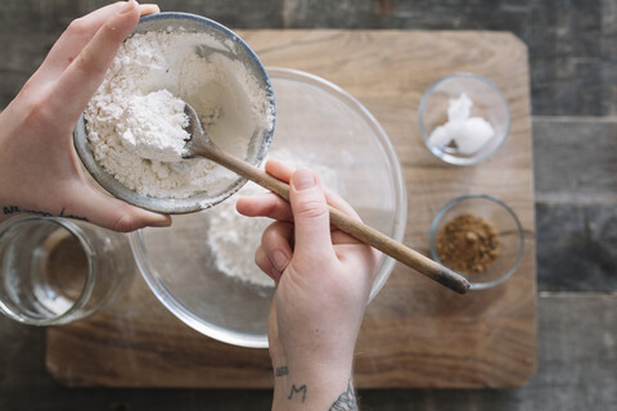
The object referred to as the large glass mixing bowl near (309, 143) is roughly 0.241 m long.
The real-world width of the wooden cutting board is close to 0.472 m.
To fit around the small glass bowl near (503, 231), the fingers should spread 0.077 m.
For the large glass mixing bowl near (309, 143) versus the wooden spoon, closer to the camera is the wooden spoon.
